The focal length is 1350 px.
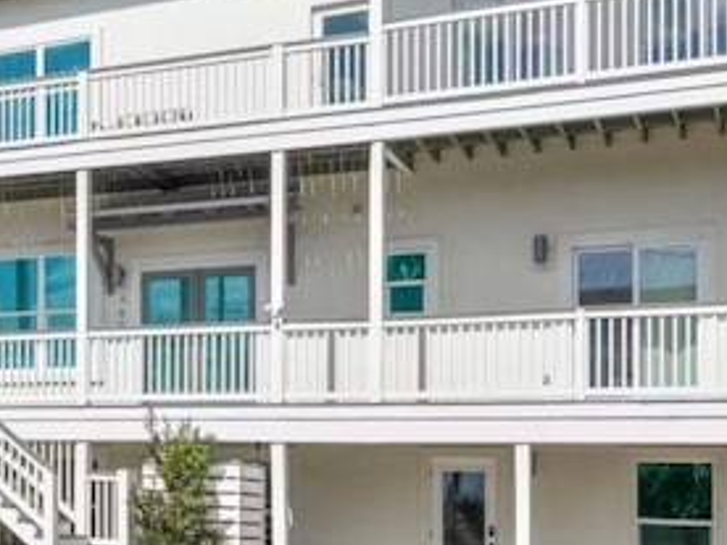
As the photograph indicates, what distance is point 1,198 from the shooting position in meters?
19.6

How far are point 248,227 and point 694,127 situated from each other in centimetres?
590

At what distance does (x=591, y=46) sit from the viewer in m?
15.8

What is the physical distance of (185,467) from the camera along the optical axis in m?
15.8

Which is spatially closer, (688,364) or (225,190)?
(688,364)

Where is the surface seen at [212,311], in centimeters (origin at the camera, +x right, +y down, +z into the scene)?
(-209, 55, 1857)

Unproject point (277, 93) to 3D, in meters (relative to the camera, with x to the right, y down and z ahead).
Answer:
(-1.04, -2.18, 16.34)

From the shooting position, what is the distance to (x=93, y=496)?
56.2 feet

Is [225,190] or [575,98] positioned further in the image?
[225,190]

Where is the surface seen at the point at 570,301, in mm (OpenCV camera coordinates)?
(2452, 334, 16669)

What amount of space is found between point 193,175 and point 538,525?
642 centimetres

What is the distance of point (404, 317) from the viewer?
1692cm

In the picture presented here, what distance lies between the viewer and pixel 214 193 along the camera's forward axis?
18434 millimetres

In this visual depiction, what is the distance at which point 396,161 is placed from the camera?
1655 cm

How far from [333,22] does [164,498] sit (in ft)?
22.3

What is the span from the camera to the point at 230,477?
1592 centimetres

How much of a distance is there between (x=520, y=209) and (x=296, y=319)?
3.32 metres

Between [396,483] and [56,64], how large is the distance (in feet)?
26.6

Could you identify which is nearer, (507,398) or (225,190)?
(507,398)

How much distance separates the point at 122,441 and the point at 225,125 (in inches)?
165

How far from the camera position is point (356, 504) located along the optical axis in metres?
17.3
